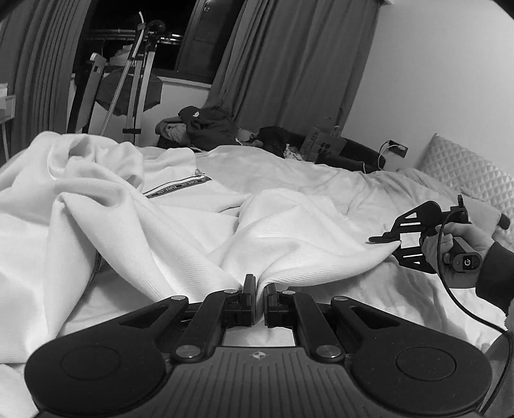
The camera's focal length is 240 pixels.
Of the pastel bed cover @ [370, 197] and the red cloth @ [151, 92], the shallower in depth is the pastel bed cover.
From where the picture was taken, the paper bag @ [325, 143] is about 1.94 m away.
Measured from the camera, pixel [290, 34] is 1.48 m away.
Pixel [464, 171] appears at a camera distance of 1.11 m.
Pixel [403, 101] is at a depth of 1.60 m.
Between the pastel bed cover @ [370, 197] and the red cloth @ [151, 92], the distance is 1.27 m.
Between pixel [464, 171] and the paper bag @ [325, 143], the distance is 1.18 m.
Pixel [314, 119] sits 2.06 m from the camera.
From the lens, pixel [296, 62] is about 1.67 m away.
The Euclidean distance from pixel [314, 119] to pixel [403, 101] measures 0.86 m.
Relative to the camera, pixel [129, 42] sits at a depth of 1.52 m.
